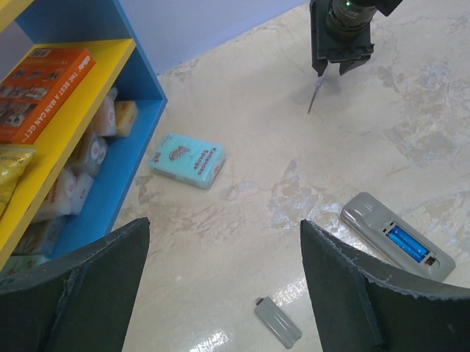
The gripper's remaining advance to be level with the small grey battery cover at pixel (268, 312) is 26 mm.
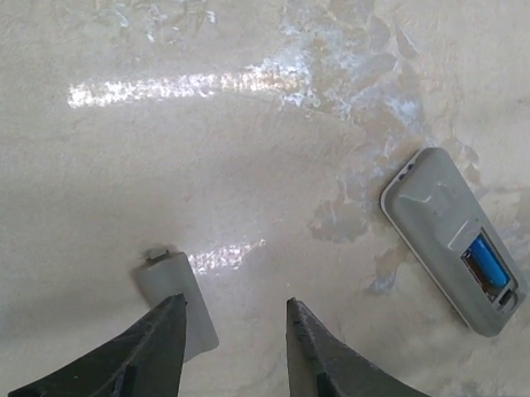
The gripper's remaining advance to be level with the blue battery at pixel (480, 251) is 88 mm.
